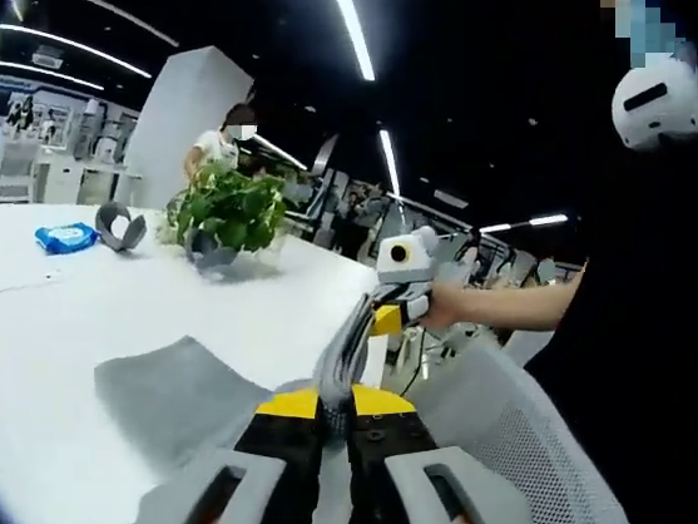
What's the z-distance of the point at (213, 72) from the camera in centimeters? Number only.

256

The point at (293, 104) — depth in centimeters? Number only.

392

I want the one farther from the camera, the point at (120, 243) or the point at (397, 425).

point at (120, 243)

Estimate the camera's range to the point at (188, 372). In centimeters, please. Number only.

28

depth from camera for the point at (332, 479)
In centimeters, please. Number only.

21

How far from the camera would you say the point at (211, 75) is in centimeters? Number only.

256

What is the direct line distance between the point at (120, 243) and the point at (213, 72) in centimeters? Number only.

353

